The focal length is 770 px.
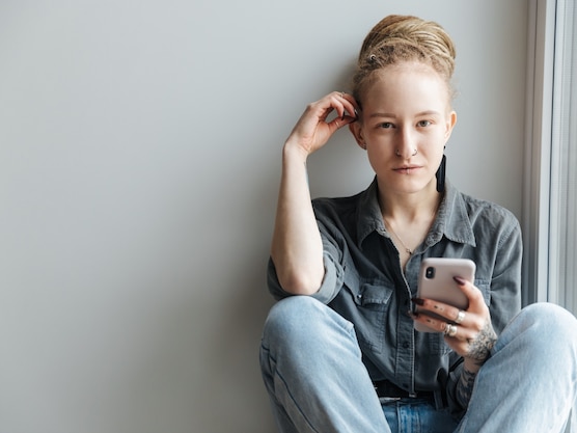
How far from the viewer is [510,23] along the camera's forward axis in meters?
1.49

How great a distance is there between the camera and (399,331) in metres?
1.39

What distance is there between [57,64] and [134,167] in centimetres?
27

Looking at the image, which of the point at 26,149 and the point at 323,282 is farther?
the point at 26,149

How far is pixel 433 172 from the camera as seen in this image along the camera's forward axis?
1354mm

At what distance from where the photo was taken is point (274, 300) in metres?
1.63

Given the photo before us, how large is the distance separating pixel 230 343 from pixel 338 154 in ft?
1.51

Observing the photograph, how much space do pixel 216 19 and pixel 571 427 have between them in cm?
102

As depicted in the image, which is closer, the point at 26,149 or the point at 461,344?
the point at 461,344

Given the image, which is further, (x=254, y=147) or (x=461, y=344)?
(x=254, y=147)

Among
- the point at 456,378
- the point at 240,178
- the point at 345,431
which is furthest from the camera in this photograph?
the point at 240,178

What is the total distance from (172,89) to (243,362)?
0.59 metres

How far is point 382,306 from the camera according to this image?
4.59 ft

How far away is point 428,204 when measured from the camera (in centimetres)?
144

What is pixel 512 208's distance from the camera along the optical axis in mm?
1535

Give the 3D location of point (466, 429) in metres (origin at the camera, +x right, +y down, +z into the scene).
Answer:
(0.26, 0.31, 1.12)

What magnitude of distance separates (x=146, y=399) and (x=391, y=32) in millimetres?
915

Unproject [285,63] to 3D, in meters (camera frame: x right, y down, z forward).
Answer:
(-0.01, -0.31, 1.56)

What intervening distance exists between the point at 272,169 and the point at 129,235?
0.34 metres

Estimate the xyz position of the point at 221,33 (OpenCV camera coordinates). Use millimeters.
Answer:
(-136, -372, 1568)

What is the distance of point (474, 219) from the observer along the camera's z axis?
1414mm

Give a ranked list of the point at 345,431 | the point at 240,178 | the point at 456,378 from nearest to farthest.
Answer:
the point at 345,431 → the point at 456,378 → the point at 240,178

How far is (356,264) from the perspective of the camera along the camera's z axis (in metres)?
1.44
